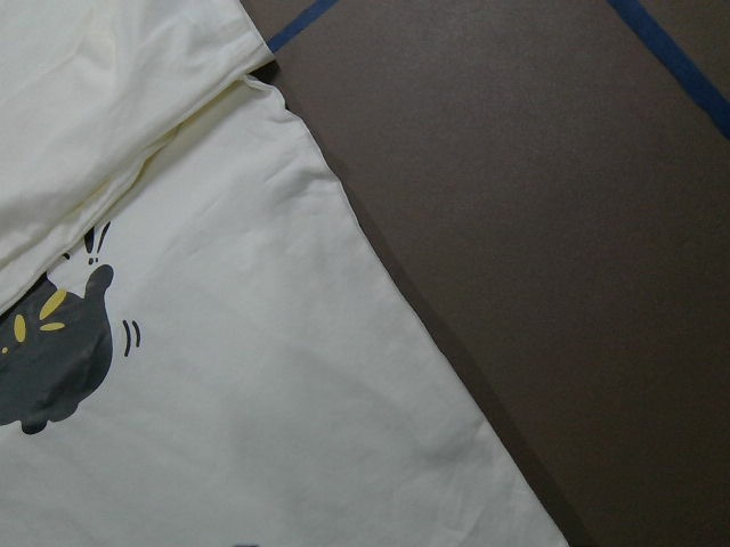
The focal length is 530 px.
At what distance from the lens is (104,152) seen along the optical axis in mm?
333

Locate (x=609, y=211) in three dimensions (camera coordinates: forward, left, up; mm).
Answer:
(235, -109, 27)

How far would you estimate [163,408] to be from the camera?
0.302 metres

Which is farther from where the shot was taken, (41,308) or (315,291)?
(41,308)

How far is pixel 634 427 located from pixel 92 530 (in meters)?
0.298

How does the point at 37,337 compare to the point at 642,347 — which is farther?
the point at 37,337

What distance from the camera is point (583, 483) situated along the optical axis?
22.2 cm

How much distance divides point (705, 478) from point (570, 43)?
0.200 metres

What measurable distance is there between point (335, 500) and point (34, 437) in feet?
0.689

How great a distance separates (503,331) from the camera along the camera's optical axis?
24.4cm

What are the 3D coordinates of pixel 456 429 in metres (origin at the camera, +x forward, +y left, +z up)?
(0.241, -0.041, -0.072)

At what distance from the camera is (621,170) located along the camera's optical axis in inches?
9.30

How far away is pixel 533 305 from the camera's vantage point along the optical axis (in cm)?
24.1

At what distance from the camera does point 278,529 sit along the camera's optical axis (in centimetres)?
26.6

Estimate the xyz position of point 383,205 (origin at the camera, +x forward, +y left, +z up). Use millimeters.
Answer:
(277, -9, 35)

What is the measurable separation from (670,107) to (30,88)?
16.95 inches

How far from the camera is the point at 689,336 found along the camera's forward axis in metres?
0.216

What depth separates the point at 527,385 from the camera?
0.237 metres

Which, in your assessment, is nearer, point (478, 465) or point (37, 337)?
point (478, 465)

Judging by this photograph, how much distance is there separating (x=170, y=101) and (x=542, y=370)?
0.876 ft

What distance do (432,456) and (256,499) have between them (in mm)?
98

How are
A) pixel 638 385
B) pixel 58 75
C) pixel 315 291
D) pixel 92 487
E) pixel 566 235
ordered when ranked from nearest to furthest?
pixel 638 385
pixel 566 235
pixel 315 291
pixel 92 487
pixel 58 75

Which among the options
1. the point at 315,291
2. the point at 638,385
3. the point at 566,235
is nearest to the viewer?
the point at 638,385
